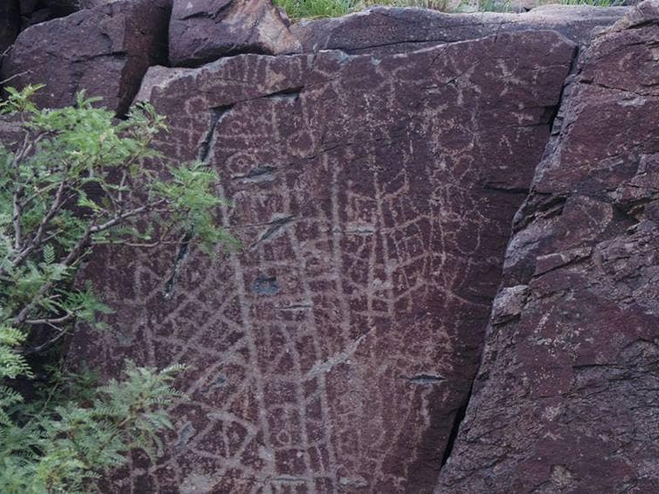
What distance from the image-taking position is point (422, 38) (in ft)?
12.0

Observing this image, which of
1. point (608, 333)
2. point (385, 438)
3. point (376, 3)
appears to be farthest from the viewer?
point (376, 3)

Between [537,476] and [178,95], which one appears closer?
[537,476]

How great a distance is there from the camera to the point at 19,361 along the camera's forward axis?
3075 mm

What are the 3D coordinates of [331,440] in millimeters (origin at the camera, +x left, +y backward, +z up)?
(-5, -3324, -581)

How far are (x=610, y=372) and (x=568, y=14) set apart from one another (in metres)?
1.49

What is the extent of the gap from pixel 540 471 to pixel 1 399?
1.46 metres

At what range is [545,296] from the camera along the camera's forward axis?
279cm

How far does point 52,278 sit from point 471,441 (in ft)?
4.17

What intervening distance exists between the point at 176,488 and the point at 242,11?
62.8 inches

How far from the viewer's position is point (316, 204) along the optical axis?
344 centimetres

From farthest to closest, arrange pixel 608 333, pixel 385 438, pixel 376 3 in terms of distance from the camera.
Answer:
pixel 376 3
pixel 385 438
pixel 608 333

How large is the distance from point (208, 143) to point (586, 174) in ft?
4.07

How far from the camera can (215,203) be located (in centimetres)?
329

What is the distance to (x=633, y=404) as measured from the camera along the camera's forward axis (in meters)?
2.67

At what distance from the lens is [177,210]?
3.33 metres

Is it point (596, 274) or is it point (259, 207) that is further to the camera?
point (259, 207)

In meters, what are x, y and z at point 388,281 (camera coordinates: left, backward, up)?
(-0.18, -3.36, -0.10)

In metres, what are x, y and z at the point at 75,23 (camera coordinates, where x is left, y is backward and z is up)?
(0.89, -3.90, 0.79)

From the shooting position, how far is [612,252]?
276 cm

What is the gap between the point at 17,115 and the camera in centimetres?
384

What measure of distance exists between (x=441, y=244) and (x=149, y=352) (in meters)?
0.96

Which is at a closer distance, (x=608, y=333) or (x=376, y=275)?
(x=608, y=333)
